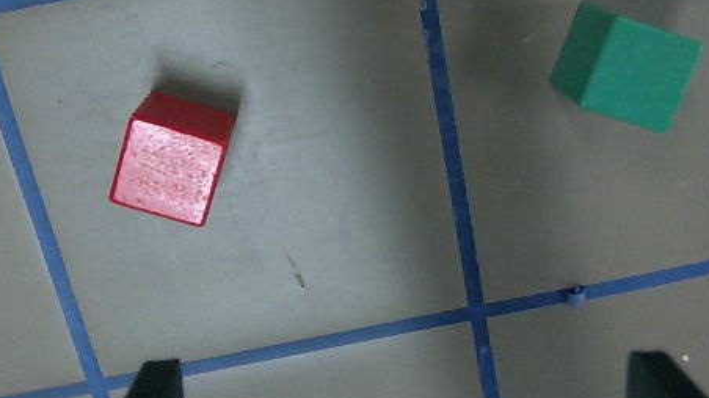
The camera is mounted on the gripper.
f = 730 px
**Question:** What's the end-effector-frame vertical offset between the gripper's line and the red block at (176,140)?
**Answer:** A correction of 2.1cm up.

**Question:** Is the red block at (176,140) still farther away than 12cm along the line the tool tip is pointing?
**Answer:** yes

**Question:** teleop check: sideways distance from claw to the red block at (176,140)?
**Answer:** Around 9.5cm to the left.

